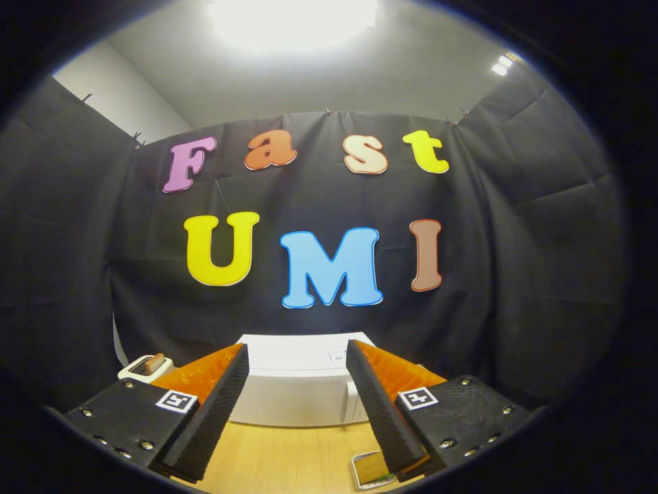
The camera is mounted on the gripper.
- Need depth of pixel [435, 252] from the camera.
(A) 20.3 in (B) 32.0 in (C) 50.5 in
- (B)
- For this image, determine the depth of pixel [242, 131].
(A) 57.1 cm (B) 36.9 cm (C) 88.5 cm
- (C)
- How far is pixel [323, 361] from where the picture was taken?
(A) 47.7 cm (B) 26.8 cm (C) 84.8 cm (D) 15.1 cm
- (A)
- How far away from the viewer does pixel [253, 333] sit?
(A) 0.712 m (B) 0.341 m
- (A)
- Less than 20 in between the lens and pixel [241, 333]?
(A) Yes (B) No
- (B)
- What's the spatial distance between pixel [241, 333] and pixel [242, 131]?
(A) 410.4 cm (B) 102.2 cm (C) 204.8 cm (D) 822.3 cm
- (B)
